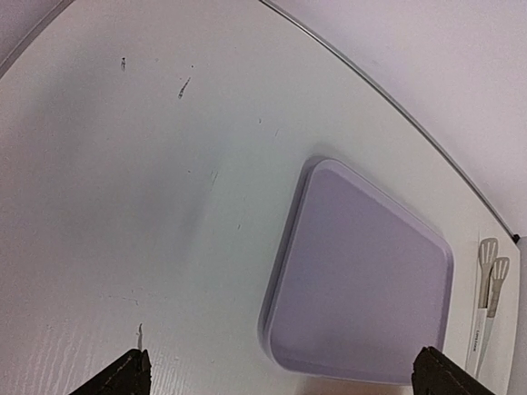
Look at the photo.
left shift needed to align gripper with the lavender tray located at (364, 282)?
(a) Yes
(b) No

b

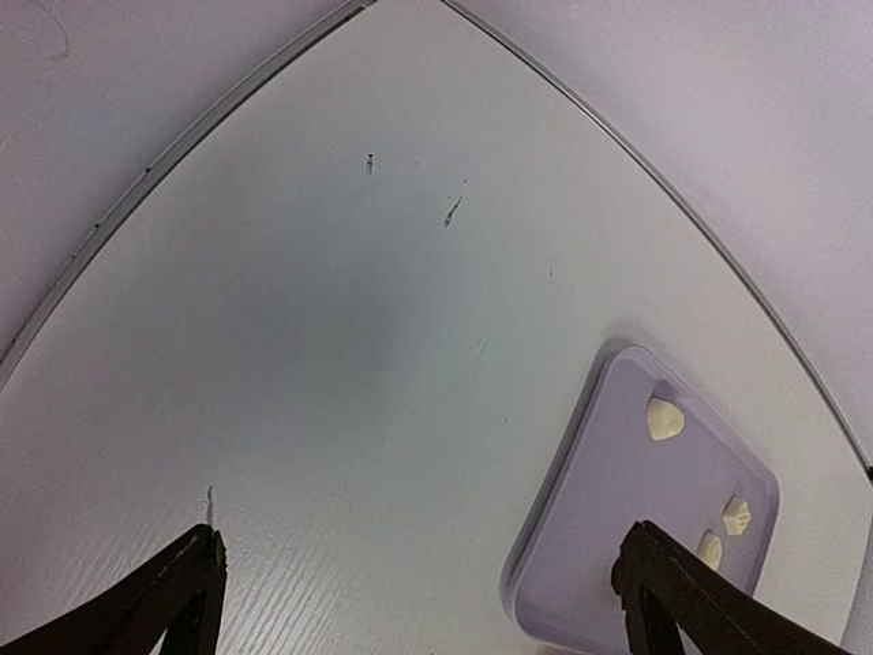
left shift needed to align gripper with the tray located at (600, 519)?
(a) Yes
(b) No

b

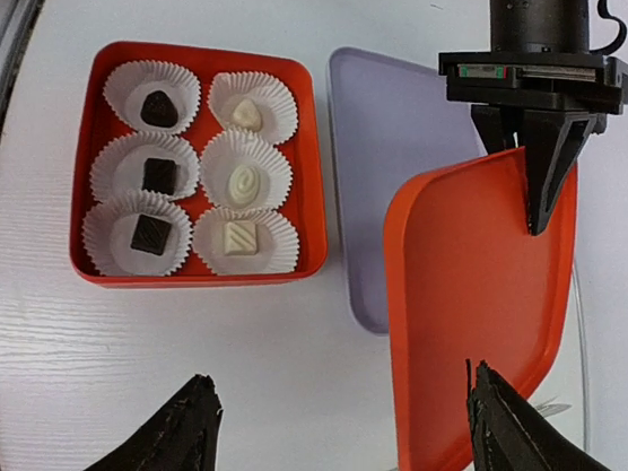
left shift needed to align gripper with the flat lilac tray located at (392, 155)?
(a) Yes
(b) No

b

